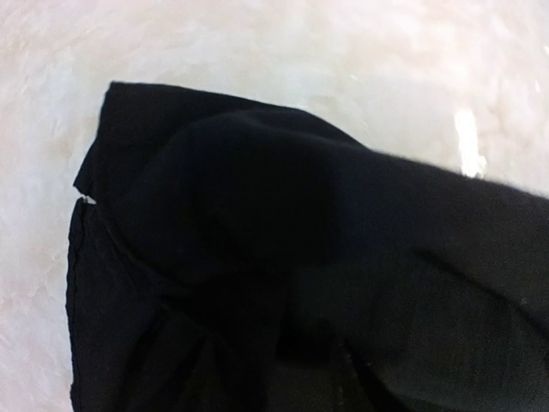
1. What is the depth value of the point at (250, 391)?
10.6cm
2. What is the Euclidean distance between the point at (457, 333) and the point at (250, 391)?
9.4cm
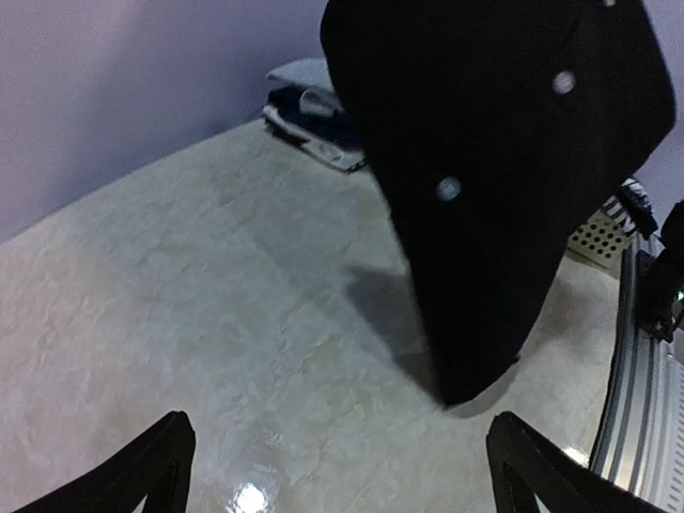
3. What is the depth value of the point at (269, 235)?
42.9cm
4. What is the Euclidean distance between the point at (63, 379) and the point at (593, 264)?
66.7cm
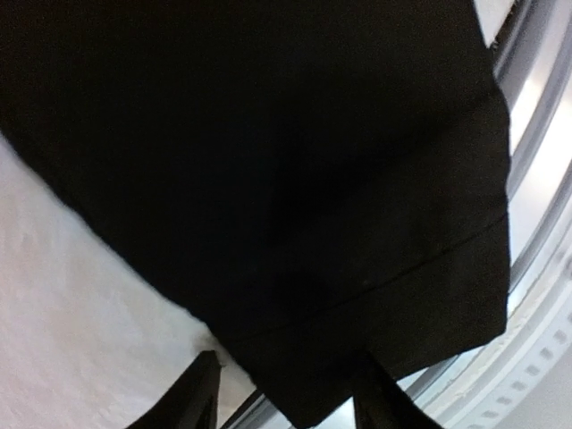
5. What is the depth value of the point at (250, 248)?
8.3cm
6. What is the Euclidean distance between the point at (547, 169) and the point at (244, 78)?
10.5cm
